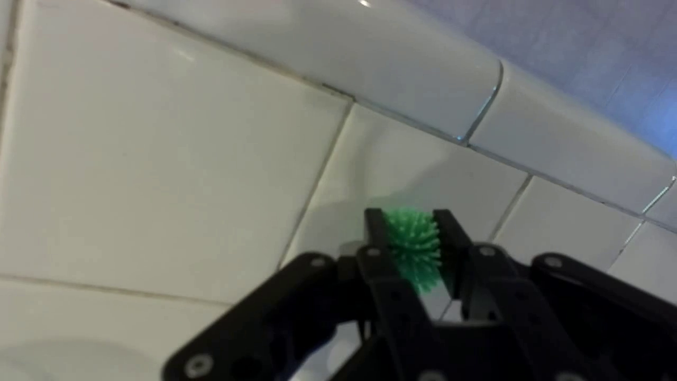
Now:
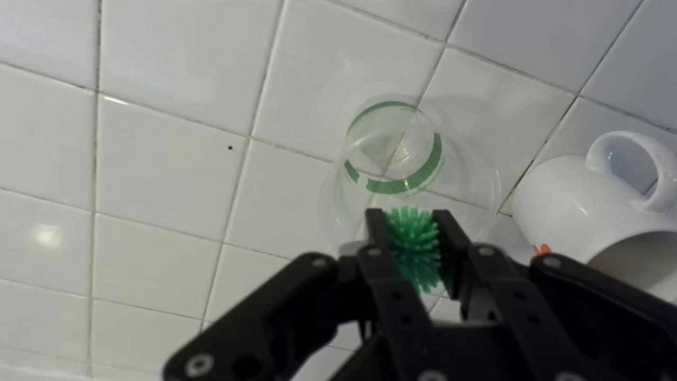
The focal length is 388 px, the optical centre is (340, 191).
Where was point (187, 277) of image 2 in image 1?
out of view
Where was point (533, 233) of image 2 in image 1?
out of view
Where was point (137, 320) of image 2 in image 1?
out of view
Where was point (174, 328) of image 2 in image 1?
out of view
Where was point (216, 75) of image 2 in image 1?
out of view
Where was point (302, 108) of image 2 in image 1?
out of view
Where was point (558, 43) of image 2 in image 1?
[201, 253]
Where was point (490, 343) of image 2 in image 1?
on the gripper
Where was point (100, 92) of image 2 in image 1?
out of view
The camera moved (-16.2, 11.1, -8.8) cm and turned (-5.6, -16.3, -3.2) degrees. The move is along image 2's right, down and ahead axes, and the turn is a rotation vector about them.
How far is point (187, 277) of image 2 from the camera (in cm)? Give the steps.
In image 1: out of view, so can't triangulate
Estimated depth ≈ 38.0 cm
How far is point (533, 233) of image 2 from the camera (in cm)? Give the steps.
In image 1: out of view, so can't triangulate
Estimated depth ≈ 29.7 cm
